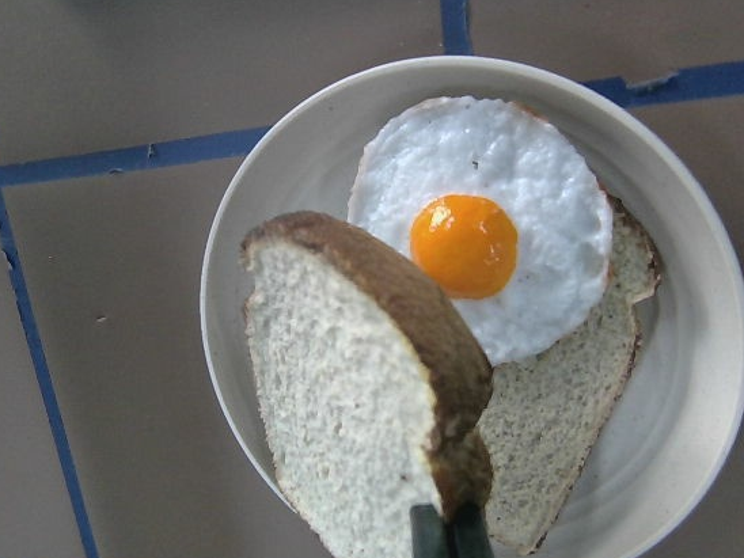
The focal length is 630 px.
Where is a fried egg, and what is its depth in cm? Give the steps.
Position in the image: (484, 223)
Edge pixels: (395, 117), (588, 310)
Span in pixels = √((588 - 395)² + (310 - 117)²) = 273 px
Actual span ≈ 9.0 cm
Depth = focal length × actual span / span in pixels = 630 × 9.0 / 273 = 20.8 cm
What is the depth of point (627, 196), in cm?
20.4
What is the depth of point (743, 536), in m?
0.23
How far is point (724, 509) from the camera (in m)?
0.23
